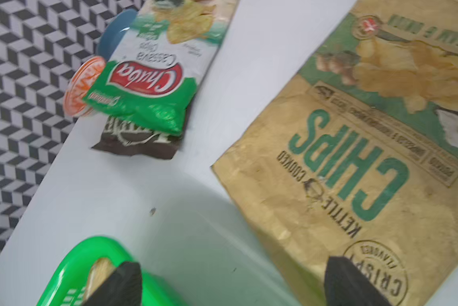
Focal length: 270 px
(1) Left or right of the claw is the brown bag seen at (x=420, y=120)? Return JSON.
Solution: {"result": "right"}
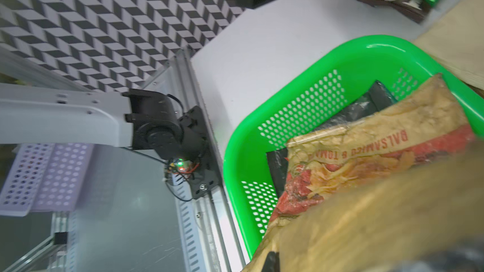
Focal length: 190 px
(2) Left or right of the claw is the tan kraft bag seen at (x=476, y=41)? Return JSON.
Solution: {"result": "right"}
